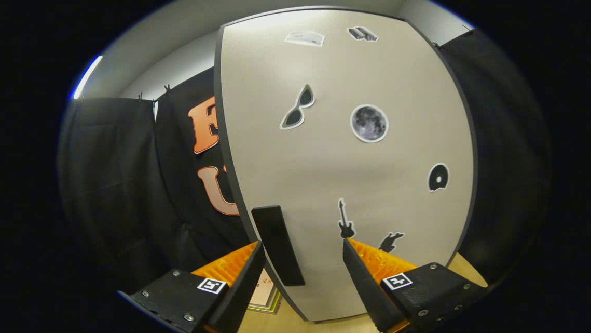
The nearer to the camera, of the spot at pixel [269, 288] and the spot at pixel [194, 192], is the spot at pixel [269, 288].
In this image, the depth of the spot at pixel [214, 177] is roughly 751 millimetres.
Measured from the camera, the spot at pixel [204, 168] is 757 millimetres away.
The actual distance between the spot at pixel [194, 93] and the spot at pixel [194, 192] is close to 626 millimetres.
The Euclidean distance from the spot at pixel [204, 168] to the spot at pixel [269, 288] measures 675 millimetres.
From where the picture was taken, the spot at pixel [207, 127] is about 730 millimetres away.
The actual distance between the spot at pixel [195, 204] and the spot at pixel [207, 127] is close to 470 millimetres.
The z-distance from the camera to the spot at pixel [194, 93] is 737 millimetres.
